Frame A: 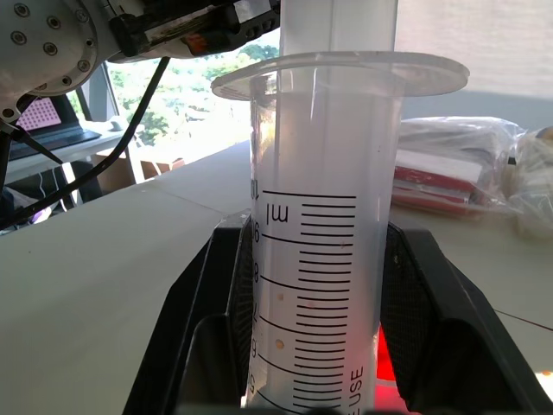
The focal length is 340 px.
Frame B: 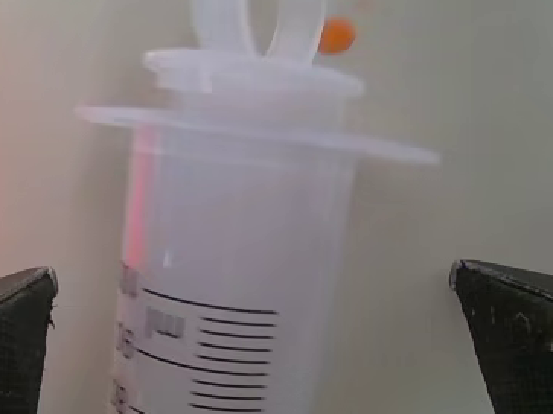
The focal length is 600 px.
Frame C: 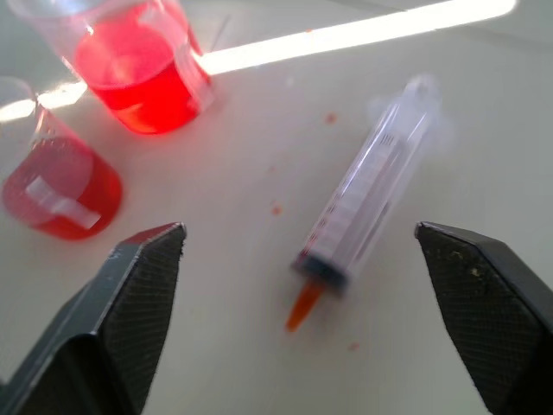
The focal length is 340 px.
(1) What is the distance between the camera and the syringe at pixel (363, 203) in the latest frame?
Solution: Around 0.188 m.
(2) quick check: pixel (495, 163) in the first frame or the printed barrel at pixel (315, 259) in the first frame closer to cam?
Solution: The printed barrel at pixel (315, 259) in the first frame.
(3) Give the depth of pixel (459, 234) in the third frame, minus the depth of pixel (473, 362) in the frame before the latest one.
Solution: -0.021 m.
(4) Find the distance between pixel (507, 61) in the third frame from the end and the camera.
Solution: Around 0.681 m.
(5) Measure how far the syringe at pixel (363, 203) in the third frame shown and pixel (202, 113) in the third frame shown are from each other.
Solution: Around 0.166 m.
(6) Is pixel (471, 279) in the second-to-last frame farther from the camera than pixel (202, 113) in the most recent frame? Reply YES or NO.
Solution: NO.
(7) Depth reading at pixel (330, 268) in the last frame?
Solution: Around 0.174 m.
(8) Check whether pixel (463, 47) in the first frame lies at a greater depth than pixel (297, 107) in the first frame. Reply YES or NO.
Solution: YES.
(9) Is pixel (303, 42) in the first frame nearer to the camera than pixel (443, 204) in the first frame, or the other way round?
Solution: Pixel (303, 42) in the first frame.
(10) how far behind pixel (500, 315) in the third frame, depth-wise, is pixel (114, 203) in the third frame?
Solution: Around 0.186 m.
